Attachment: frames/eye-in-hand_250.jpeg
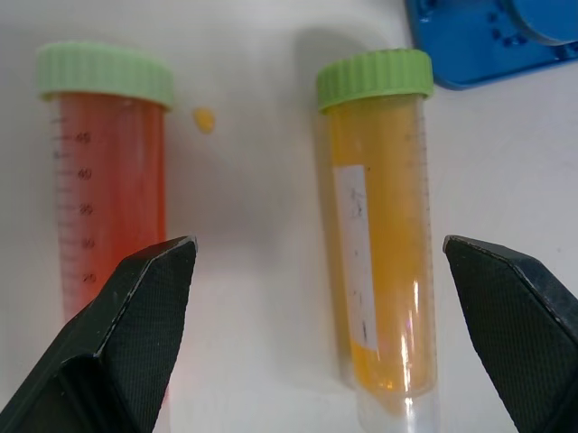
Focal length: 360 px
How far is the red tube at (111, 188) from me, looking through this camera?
Around 100 millimeters.
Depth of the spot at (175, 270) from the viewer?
Around 87 millimeters.
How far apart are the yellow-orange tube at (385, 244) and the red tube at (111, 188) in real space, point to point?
Around 82 millimeters.
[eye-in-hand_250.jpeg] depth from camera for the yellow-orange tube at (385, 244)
Around 110 millimeters.
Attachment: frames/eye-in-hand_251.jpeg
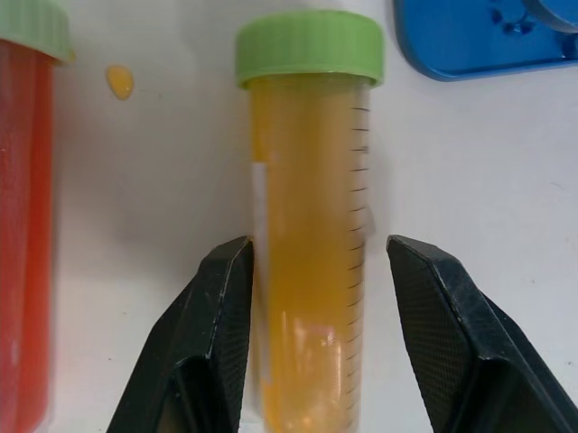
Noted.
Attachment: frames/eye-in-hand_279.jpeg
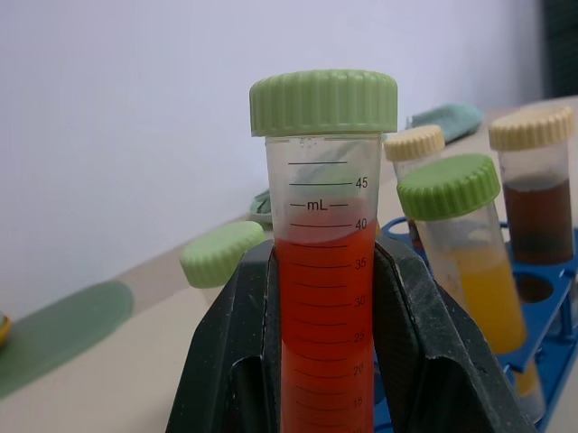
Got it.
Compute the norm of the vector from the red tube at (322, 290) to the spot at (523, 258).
Around 148 millimeters.
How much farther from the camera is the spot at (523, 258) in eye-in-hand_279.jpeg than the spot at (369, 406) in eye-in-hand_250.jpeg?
51 millimeters.
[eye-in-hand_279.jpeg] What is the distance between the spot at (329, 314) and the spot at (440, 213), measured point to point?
Around 59 millimeters.
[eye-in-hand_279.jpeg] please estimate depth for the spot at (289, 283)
Around 85 millimeters.
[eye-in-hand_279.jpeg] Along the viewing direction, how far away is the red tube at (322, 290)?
Around 82 millimeters.
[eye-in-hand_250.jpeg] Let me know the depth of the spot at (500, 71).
Around 129 millimeters.
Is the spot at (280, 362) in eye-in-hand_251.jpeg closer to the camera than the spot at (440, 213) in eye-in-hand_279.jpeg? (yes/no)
Yes.
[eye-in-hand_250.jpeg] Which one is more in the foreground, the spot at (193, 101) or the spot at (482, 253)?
The spot at (482, 253).
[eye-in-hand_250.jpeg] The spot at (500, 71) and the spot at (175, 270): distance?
Around 131 millimeters.
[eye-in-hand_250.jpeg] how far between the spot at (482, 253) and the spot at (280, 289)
Around 72 millimeters.
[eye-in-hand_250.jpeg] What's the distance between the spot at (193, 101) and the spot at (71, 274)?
Around 67 millimeters.
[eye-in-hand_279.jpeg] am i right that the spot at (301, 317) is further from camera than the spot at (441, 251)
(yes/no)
No.
